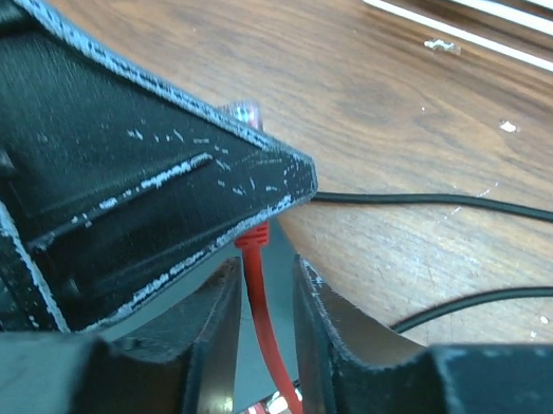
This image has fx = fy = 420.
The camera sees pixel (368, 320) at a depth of 94 millimeters.
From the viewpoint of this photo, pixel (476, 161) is 265 millimeters away.
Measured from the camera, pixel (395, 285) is 263 millimeters away.
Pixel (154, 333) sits 82 millimeters from the camera.
